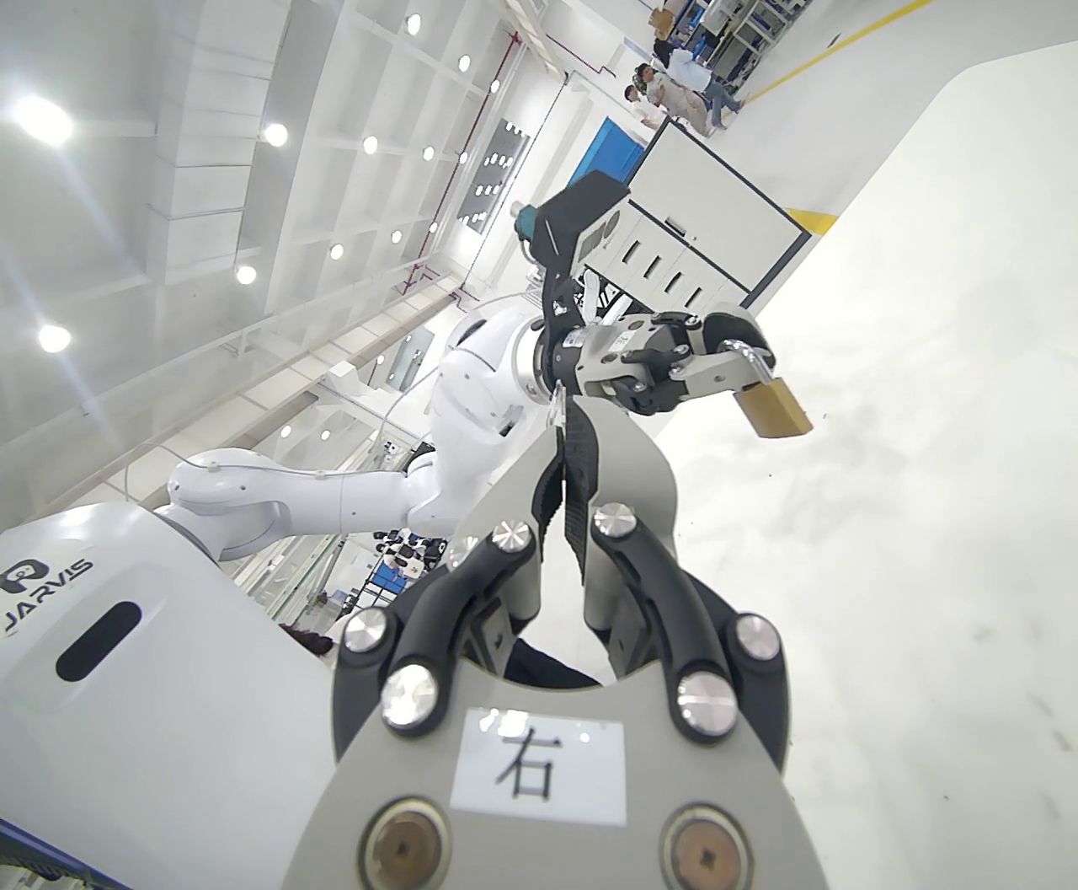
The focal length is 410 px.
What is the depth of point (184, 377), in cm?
345.6
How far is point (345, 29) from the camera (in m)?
2.863
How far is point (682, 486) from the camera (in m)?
0.467
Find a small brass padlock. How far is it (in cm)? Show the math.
Location: (776, 411)
Edges: (739, 404), (779, 378)
Size in pixels = sqrt((779 - 739)^2 + (404 - 378)^2) = 48 px
True size ≈ 2.7 cm
Distance = focal length * true size / size in pixels = 410 * 2.7 / 48 = 23.1 cm
